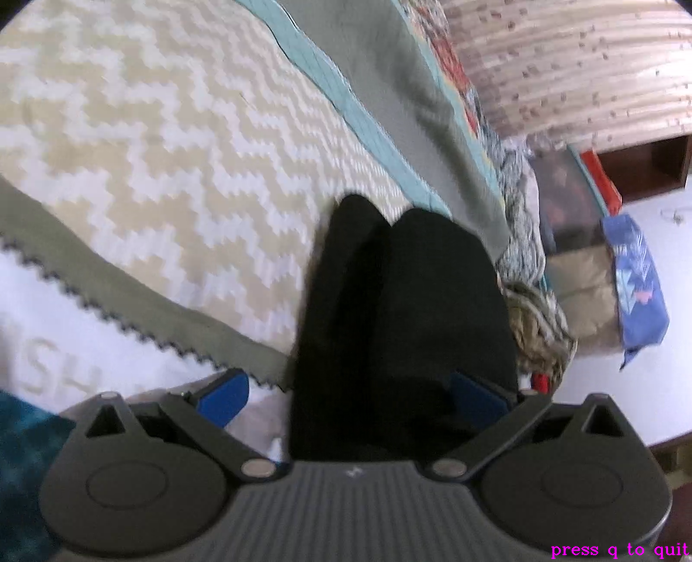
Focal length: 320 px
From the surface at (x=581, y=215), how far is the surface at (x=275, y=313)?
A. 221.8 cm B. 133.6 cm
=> B.
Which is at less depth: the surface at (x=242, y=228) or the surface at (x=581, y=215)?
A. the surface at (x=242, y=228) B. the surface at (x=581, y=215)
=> A.
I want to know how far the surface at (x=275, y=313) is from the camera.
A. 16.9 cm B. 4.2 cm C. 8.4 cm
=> A.
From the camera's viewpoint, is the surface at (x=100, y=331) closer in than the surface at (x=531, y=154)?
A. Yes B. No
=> A.
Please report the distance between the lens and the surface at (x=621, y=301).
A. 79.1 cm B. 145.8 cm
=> A.
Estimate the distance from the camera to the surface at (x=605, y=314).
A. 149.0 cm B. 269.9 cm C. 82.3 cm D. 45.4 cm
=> C.
